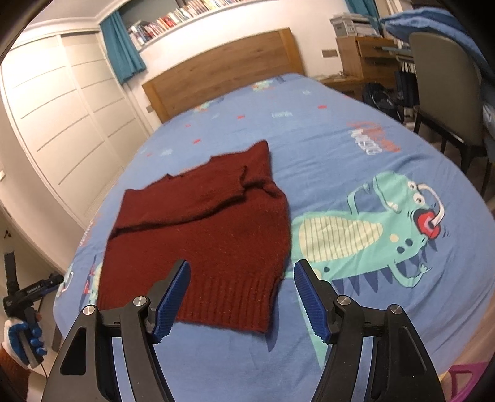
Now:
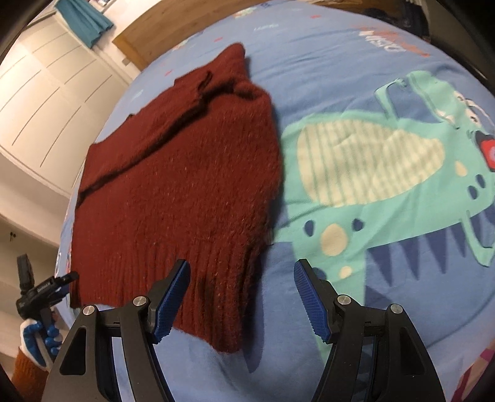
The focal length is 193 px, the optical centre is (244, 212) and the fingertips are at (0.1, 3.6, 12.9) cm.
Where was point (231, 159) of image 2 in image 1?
[264, 234]
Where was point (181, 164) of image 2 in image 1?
[229, 232]
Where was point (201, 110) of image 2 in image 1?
[242, 197]
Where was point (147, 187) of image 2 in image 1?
[201, 242]
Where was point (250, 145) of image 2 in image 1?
[274, 228]
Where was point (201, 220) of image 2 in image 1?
[247, 266]
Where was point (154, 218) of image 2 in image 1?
[210, 262]
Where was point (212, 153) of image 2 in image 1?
[251, 229]
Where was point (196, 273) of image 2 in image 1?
[243, 292]
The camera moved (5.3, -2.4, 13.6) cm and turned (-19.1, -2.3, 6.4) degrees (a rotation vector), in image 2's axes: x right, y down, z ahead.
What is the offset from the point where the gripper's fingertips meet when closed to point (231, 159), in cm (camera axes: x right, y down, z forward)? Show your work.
Match in image 1: (264, 234)
Lens distortion: small
With the camera's turn undone = (264, 234) rotated by (19.1, 2.3, -6.4) degrees = (271, 166)
Shift in x = 271 - 231 = 40 px
Pixels from centre = 271 - 244 = 27 px
Depth = (focal length * move right - pixels from centre * move ahead) / shift = (193 * 5.3 - 27 * 13.6) / 40 = (1022.9 - 367.2) / 40 = 655.7 / 40 = 16.4 cm
Right of the camera = (x - centre x) * depth / focal length = (231 - 244) * 16.4 / 193 = -1.1 cm
Down from the camera = (y - centre y) * depth / focal length = (159 - 212) * 16.4 / 193 = -4.5 cm
Offset = (right, down, depth) - fingertips = (-1.1, -4.5, 16.4) - (0.1, 3.6, 12.9) = (-1.2, -8.1, 3.5) cm
Between the fingers? no
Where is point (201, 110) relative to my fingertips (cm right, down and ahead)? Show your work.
Match in image 1: (242, 197)
Lens distortion: too large to triangulate
Depth ~ 21.7 cm
Right of the camera ~ -5.5 cm
Down from the camera ~ -13.0 cm
Offset = (right, down, depth) - fingertips = (-5.5, -13.0, 21.7) - (0.1, 3.6, 12.9) = (-5.6, -16.6, 8.8) cm
Between the fingers? no
